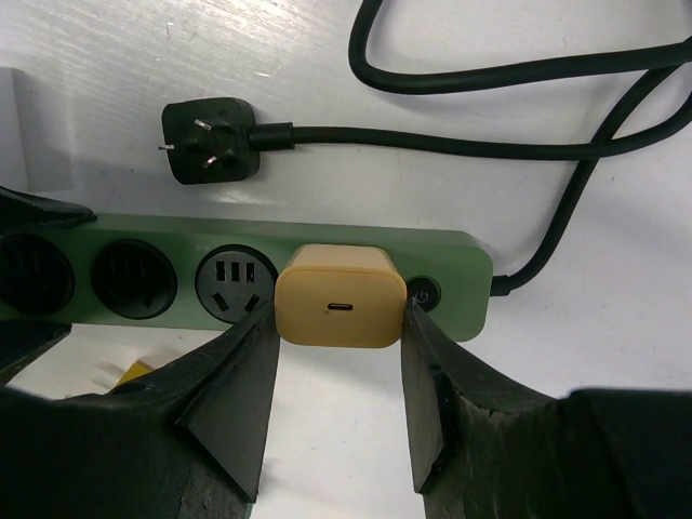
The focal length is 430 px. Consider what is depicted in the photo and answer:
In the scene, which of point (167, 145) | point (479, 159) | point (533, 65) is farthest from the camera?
point (479, 159)

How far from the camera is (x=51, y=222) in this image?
16.1cm

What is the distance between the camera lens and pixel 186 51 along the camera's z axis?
0.18 metres

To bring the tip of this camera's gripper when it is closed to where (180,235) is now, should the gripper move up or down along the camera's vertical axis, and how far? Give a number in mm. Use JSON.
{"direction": "up", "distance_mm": 28}

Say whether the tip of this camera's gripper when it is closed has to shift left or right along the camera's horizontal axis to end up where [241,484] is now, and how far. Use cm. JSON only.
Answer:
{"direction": "left", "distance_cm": 2.1}

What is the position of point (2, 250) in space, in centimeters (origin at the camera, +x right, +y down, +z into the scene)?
(-14.8, -0.3, 17.6)

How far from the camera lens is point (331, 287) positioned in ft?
0.45

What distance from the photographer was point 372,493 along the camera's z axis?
273mm

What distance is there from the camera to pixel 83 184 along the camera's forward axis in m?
0.20

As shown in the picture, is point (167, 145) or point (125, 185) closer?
point (167, 145)

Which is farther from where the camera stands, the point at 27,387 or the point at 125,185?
the point at 27,387

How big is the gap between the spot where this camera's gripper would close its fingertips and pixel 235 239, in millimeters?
60

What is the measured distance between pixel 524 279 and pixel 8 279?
0.23 meters

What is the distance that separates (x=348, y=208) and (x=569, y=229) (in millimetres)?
109

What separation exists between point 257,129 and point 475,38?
98 mm

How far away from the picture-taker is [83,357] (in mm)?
233

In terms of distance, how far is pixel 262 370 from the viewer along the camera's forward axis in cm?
11.8

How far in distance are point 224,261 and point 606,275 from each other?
18.9cm

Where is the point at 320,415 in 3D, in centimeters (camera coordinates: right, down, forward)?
(-2.0, 9.3, 24.9)

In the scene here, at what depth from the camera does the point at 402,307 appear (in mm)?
140

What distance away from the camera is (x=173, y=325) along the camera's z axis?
19.4 centimetres

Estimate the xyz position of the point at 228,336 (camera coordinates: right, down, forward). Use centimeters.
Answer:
(-3.2, 2.0, 10.7)

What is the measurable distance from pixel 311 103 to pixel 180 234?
80 mm

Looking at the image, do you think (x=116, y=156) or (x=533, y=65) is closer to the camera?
(x=533, y=65)

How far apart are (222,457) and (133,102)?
0.16 meters

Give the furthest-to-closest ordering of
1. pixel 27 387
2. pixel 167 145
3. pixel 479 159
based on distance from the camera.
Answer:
1. pixel 27 387
2. pixel 479 159
3. pixel 167 145

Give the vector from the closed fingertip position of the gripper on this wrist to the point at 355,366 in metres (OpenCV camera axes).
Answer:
(0.006, 0.042, 0.087)
